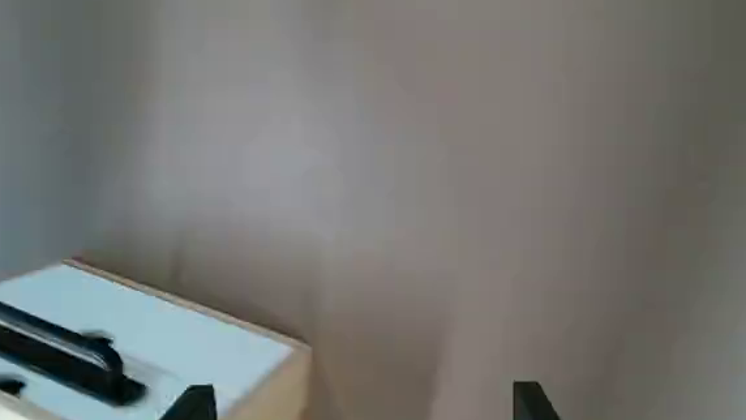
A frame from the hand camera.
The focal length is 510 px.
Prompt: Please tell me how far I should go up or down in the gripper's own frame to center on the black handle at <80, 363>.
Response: 0.102 meters down

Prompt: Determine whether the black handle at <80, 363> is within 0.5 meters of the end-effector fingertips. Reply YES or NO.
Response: YES

